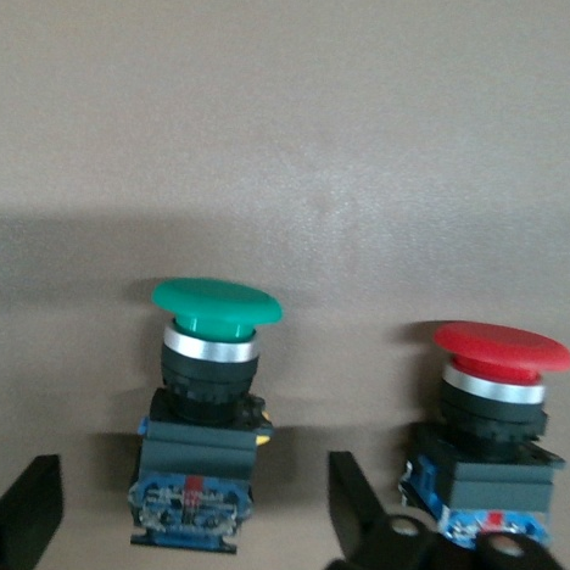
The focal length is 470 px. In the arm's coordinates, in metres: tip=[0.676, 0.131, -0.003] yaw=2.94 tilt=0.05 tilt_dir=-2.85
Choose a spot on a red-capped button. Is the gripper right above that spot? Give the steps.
Red-capped button: at (497, 353)
Going straight down, the gripper lands at: (194, 463)
Gap right in the picture ≈ 0.091 m
Gap up in the picture ≈ 0.043 m
Picture right, in the arm's axes = (cos(yaw), sin(yaw)) = (cos(2.94), sin(2.94)) = (-0.980, 0.200)
Picture up, in the arm's axes = (-sin(yaw), cos(yaw)) = (-0.200, -0.980)
Move = gap right × picture right + gap up × picture up = 0.091 × (-0.980, 0.200) + 0.043 × (-0.200, -0.980) = (-0.098, -0.024) m
Target = tip + move = (0.676, 0.131) + (-0.098, -0.024) = (0.578, 0.107) m
Distance to move = √((-0.098)² + (-0.024)²) = 0.101 m
Lined up (within 0.02 m)? 0.101 ≥ 0.02, so no
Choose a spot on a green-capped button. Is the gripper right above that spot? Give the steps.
Green-capped button: at (218, 311)
Going straight down, the gripper lands at: (194, 463)
Gap right in the picture ≈ 0.008 m
Gap up in the picture ≈ 0.057 m
Picture right, in the arm's axes = (cos(yaw), sin(yaw)) = (cos(2.94), sin(2.94)) = (-0.980, 0.200)
Picture up, in the arm's axes = (-sin(yaw), cos(yaw)) = (-0.200, -0.980)
Move = gap right × picture right + gap up × picture up = 0.008 × (-0.980, 0.200) + 0.057 × (-0.200, -0.980) = (-0.019, -0.054) m
Target = tip + move = (0.676, 0.131) + (-0.019, -0.054) = (0.657, 0.077) m
Distance to move = √((-0.019)² + (-0.054)²) = 0.057 m
Lined up (within 0.02 m)? 0.057 ≥ 0.02, so no
